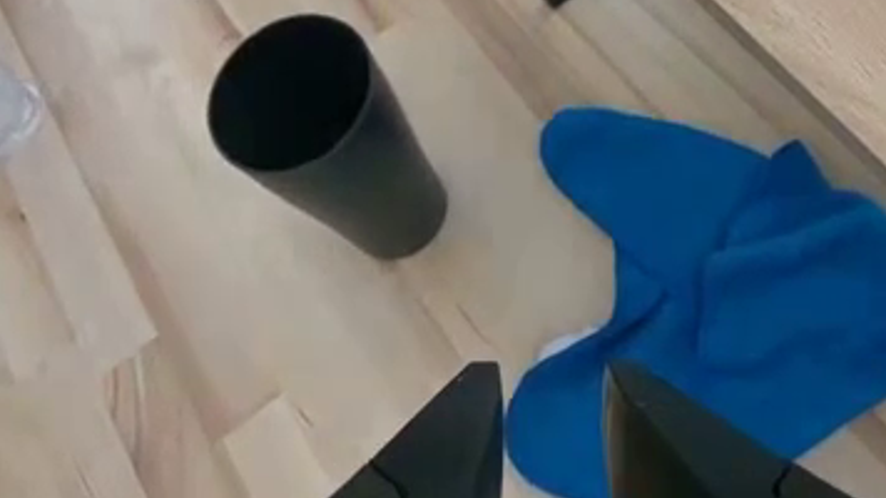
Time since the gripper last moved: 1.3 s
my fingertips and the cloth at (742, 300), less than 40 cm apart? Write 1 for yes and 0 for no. 1
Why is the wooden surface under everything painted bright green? It isn't green; the surface is a light, natural wood colour.
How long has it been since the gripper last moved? 1.3 s
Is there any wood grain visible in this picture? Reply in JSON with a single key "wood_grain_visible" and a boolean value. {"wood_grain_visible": true}
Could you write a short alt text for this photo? A dark cup and a crumpled blue cloth rest on a light wooden surface, with gripper fingers at the bottom edge.
